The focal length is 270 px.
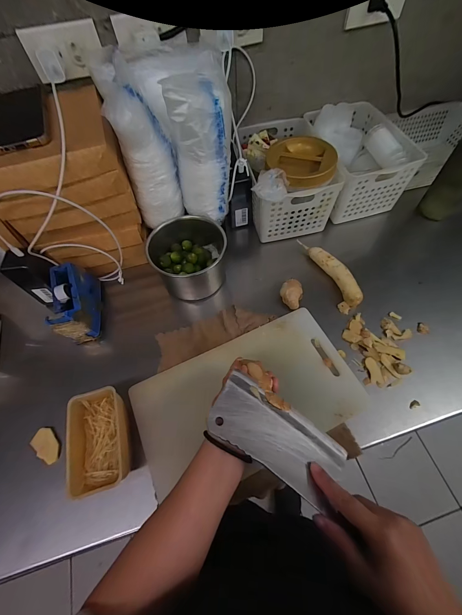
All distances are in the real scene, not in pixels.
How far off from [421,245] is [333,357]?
48.9cm

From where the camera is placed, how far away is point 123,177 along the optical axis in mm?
451

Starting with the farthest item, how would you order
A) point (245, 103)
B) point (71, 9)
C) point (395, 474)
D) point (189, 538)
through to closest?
point (395, 474)
point (245, 103)
point (71, 9)
point (189, 538)

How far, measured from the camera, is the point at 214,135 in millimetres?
446

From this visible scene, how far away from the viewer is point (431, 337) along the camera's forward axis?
1.641 ft

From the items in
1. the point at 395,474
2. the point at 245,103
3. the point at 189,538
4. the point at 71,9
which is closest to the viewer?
the point at 189,538

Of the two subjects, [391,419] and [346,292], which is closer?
[391,419]

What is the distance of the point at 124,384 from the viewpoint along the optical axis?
1.625 feet

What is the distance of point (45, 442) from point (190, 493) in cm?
31.4

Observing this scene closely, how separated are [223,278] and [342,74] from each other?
0.546 meters

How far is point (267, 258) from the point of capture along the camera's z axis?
74.0 cm

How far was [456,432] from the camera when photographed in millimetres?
1575

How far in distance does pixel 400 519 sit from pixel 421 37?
915 mm

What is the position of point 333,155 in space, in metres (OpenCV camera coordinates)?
(0.203, -0.303, 0.530)

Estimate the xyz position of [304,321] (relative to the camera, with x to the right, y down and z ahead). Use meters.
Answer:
(0.145, 0.028, 0.524)

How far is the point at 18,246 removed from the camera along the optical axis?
0.479m

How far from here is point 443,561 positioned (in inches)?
38.26

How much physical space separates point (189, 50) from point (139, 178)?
24.6 cm

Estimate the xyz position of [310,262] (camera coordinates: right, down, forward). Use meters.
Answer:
(0.184, -0.103, 0.619)

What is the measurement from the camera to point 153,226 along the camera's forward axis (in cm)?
56.6

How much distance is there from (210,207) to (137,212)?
0.143 metres

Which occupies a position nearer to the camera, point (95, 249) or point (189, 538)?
point (189, 538)

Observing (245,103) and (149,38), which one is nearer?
(149,38)
